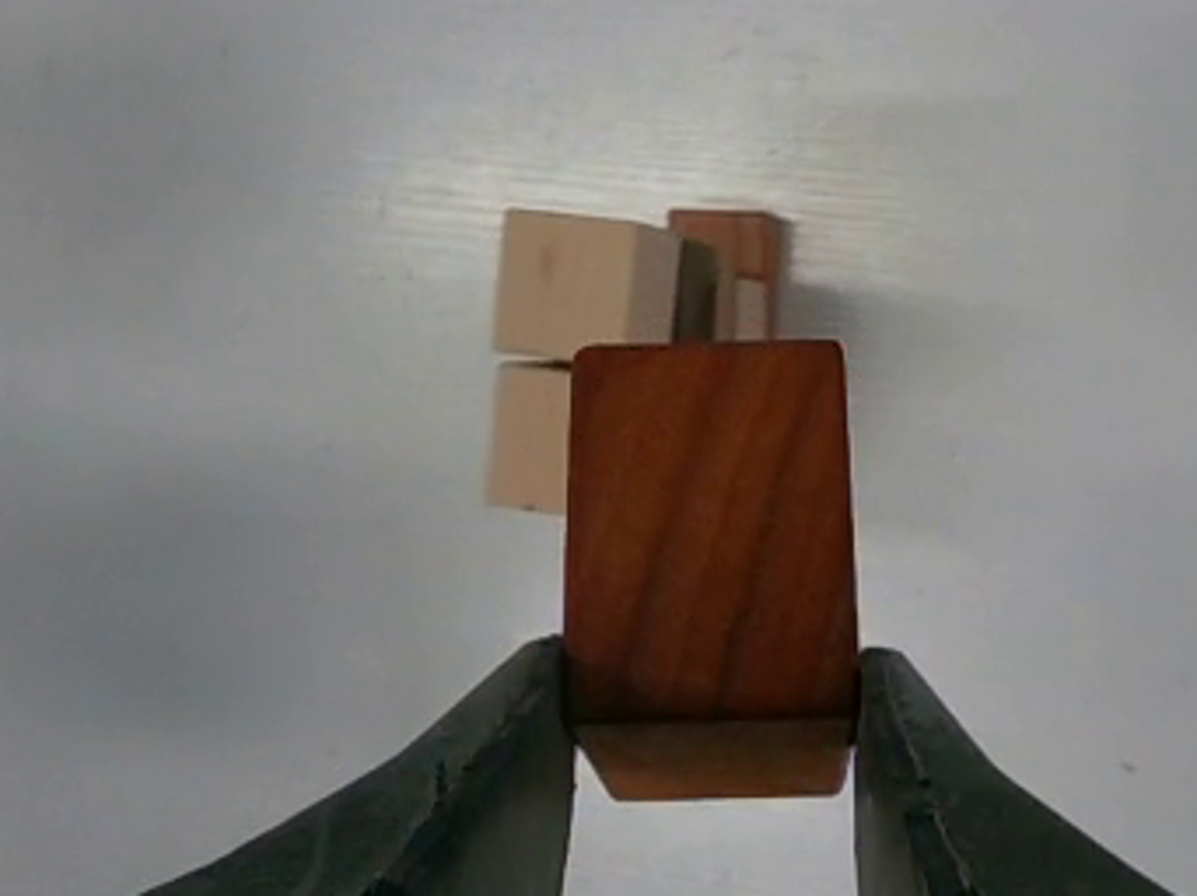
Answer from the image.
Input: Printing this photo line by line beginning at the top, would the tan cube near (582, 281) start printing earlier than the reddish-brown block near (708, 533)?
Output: Yes
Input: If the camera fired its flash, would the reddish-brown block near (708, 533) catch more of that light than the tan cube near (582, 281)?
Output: Yes
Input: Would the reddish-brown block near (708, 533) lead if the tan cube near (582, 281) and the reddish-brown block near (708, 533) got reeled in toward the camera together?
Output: Yes
